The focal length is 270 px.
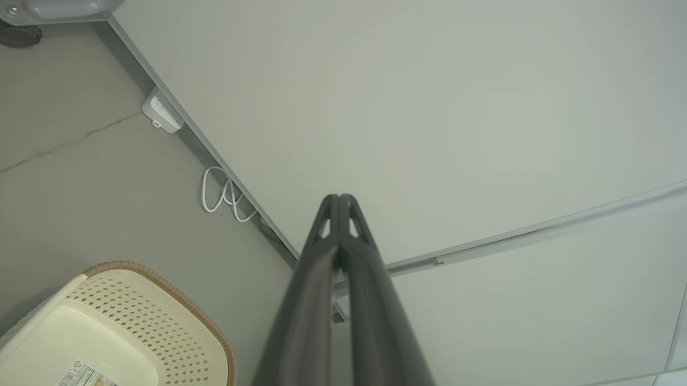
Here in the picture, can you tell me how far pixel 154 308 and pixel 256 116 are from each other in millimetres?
445

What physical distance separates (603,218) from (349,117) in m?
0.785

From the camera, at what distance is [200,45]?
0.567 metres

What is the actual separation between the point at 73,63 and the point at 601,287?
63.93 inches

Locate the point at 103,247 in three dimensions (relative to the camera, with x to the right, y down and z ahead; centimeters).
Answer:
(-43.3, 9.8, 47.5)

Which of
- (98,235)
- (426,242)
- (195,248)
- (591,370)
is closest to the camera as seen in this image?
(98,235)

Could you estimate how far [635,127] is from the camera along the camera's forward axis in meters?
0.590

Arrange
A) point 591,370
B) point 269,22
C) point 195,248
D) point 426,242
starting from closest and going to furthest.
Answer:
1. point 269,22
2. point 195,248
3. point 426,242
4. point 591,370

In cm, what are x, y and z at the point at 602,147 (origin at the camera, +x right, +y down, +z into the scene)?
(64.0, -11.1, 62.8)

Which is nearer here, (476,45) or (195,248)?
(476,45)

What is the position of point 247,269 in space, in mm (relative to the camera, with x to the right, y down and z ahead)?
(-279, 222, 789)

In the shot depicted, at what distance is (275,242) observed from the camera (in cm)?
96.1

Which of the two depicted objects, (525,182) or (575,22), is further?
(525,182)

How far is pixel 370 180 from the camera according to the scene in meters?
0.736

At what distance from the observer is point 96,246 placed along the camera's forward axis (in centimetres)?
46.5

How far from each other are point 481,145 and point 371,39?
1.197 ft

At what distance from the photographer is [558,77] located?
549mm

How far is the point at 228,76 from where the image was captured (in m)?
0.602

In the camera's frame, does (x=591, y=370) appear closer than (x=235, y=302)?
No

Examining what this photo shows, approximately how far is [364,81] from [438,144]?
0.238 m

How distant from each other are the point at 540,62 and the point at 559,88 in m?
0.080

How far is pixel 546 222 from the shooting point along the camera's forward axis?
77.1 centimetres

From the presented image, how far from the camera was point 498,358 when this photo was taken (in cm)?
121.7
